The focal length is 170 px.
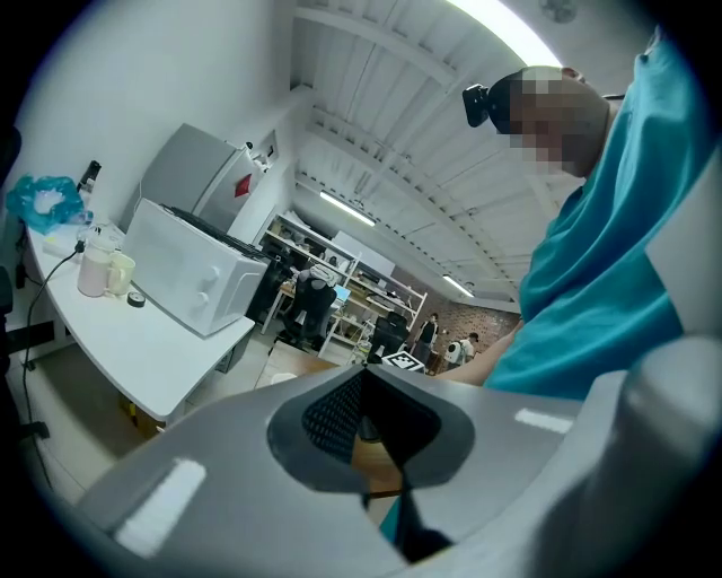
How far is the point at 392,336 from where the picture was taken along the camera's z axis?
2.197 meters

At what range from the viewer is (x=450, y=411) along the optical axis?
2.15 inches

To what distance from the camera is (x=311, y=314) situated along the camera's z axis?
6.025ft
